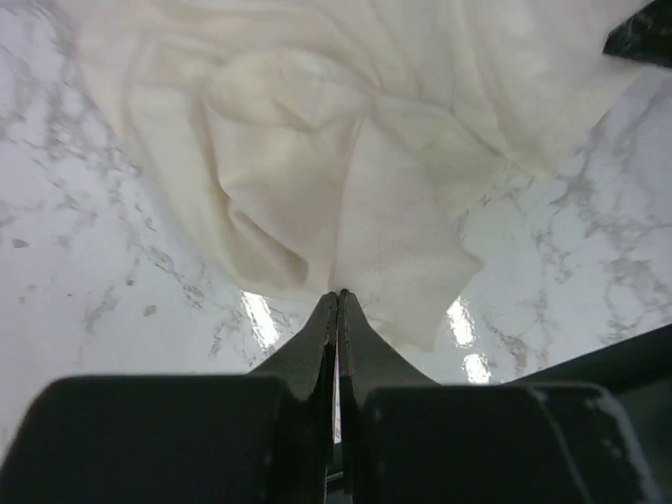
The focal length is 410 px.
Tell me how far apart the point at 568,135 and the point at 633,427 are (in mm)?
216

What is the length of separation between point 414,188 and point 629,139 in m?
0.169

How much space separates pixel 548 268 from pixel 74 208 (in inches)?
13.45

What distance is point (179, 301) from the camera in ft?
0.966

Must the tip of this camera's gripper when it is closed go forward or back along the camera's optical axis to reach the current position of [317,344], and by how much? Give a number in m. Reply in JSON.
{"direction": "back", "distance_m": 0.053}

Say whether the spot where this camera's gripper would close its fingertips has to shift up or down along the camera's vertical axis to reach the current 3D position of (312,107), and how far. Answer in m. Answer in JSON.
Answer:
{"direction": "up", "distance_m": 0.115}

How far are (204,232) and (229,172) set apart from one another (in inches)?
1.69

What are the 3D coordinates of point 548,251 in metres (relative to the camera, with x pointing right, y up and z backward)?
(0.147, 0.002, -0.292)

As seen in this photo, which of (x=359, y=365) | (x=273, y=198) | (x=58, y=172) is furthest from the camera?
(x=58, y=172)

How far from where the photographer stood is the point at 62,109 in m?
0.286

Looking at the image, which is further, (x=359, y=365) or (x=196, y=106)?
(x=196, y=106)

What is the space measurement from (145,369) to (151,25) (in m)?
0.240

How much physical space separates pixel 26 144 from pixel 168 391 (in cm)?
34.1

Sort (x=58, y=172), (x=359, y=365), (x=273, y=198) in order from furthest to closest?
(x=58, y=172) > (x=273, y=198) > (x=359, y=365)

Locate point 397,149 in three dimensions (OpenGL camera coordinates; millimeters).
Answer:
(34, 64, -251)

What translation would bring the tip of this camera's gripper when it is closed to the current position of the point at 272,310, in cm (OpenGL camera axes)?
(-4.8, -2.2, -14.5)

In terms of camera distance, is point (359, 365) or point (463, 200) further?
point (463, 200)

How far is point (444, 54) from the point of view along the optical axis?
27.8cm

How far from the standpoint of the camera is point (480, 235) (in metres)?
0.291

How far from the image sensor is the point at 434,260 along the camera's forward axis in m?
0.251

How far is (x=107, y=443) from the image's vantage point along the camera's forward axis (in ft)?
0.100

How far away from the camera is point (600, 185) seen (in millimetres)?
289

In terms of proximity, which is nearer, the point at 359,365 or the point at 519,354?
the point at 359,365

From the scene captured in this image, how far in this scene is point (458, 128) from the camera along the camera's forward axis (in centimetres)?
28.0

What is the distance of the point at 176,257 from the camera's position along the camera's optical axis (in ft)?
0.960

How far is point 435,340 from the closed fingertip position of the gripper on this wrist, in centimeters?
16.6

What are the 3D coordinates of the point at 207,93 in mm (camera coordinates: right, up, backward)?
(-90, 107, -272)
